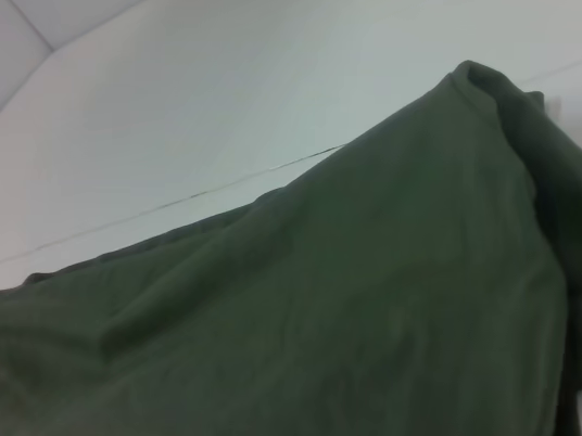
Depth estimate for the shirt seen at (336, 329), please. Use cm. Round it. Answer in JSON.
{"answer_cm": 30}
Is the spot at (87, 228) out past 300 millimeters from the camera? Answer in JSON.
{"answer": true}
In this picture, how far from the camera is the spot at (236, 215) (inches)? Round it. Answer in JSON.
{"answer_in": 17}
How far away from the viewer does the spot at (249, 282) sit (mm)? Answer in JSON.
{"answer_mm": 364}
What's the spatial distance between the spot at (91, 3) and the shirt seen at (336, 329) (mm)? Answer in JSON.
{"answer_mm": 952}
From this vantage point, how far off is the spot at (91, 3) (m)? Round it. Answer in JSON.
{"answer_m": 1.09}
